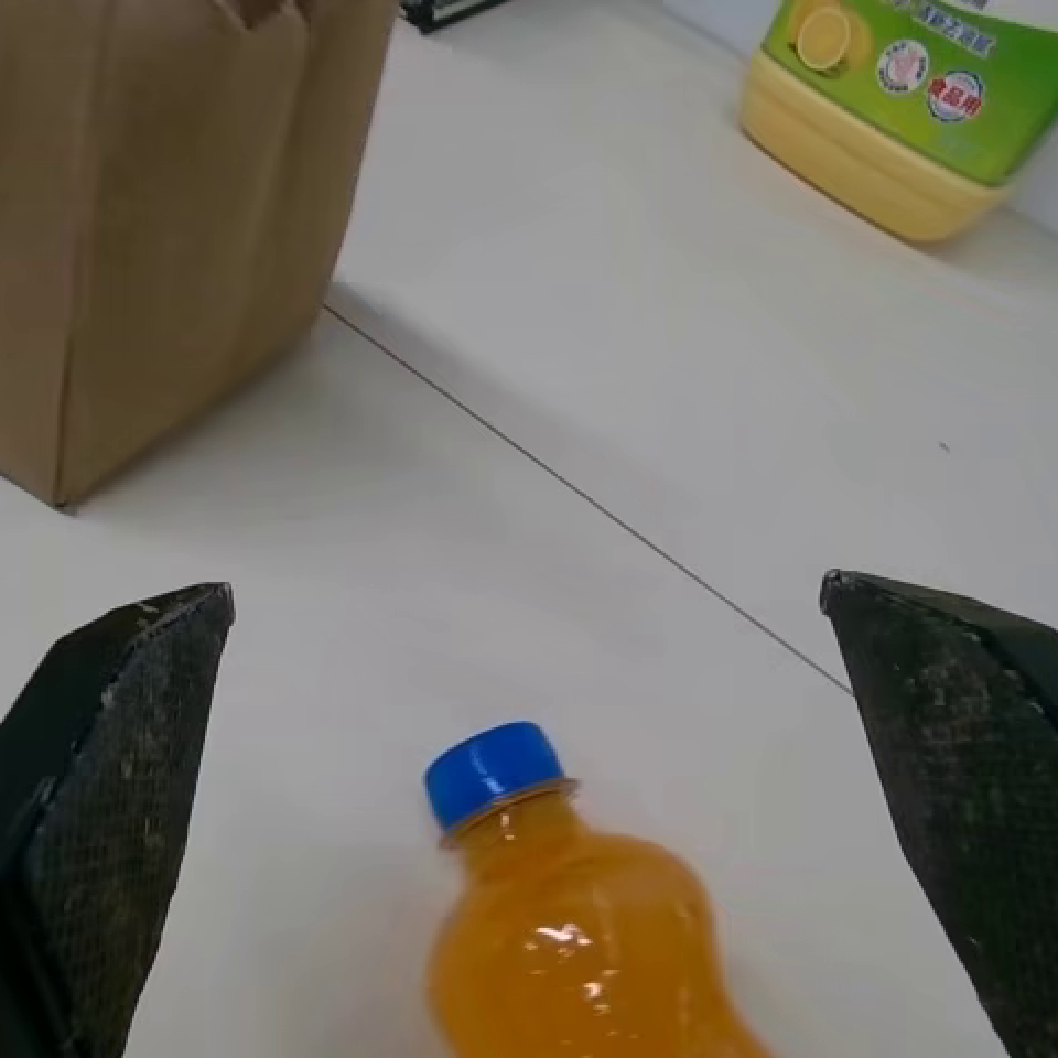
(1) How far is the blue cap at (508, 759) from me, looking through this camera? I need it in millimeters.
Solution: About 172 millimeters from the camera.
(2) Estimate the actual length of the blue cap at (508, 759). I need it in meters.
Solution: About 0.026 meters.
